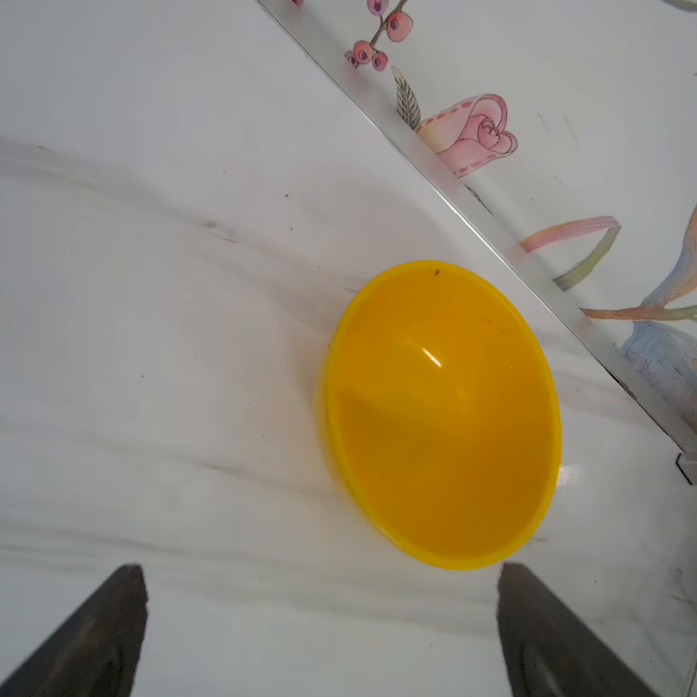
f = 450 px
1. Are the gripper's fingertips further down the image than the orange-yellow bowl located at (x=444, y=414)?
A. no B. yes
B
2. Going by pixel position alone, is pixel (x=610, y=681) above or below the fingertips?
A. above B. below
B
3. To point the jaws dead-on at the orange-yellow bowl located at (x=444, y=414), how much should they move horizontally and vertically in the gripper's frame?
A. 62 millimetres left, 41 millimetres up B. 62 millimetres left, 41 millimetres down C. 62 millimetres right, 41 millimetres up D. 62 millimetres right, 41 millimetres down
D
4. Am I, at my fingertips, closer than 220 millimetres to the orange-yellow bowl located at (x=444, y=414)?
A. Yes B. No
A
